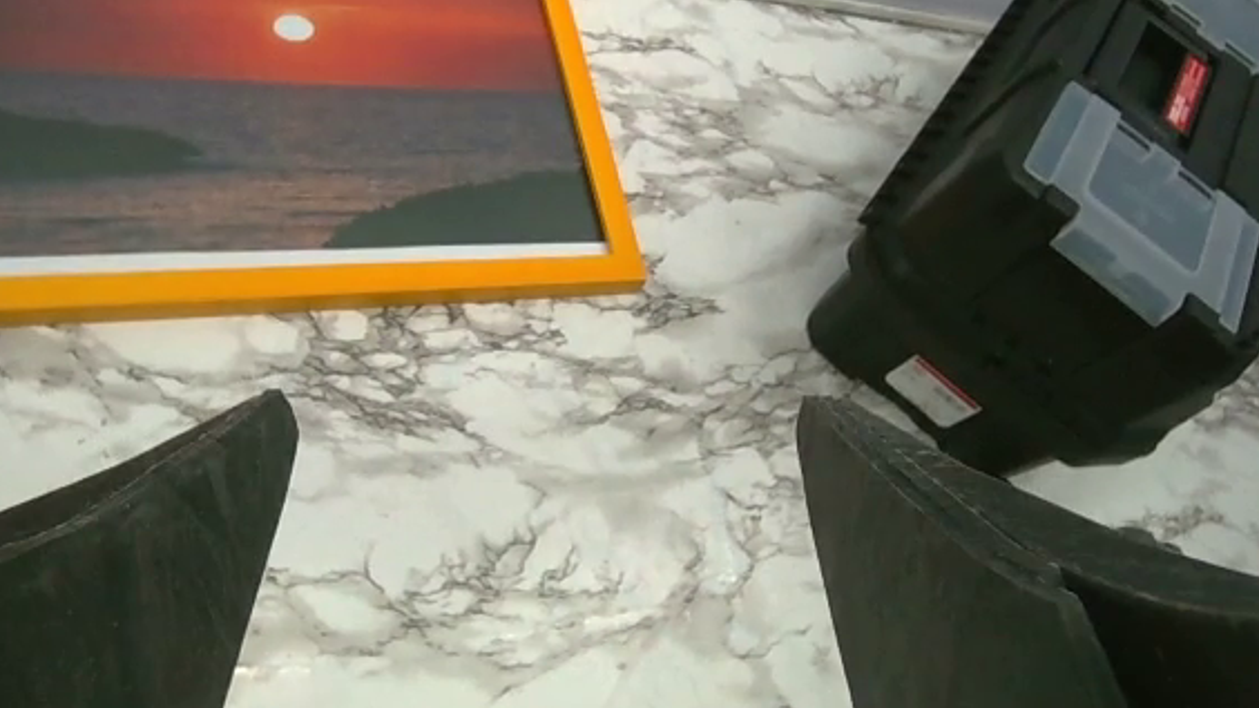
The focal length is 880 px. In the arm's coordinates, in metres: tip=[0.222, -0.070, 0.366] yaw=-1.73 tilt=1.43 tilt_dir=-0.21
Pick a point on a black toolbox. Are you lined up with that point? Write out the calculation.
Black toolbox: at (1052, 289)
Going straight down, the gripper lands at: (356, 695)
Offset right in the picture ≈ 0.334 m
Offset up in the picture ≈ 0.197 m
Picture right, in the arm's axes = (cos(yaw), sin(yaw)) = (cos(-1.73), sin(-1.73)) = (-0.159, -0.987)
Picture up, in the arm's axes = (-sin(yaw), cos(yaw)) = (0.987, -0.159)
Move = offset right × picture right + offset up × picture up = 0.334 × (-0.159, -0.987) + 0.197 × (0.987, -0.159) = (0.141, -0.361) m
New position = tip + move = (0.222, -0.070) + (0.141, -0.361) = (0.363, -0.431) m
Distance to move = √(0.141² + (-0.361)²) = 0.388 m
Lined up (within 0.02 m)? 0.388 ≥ 0.02, so no
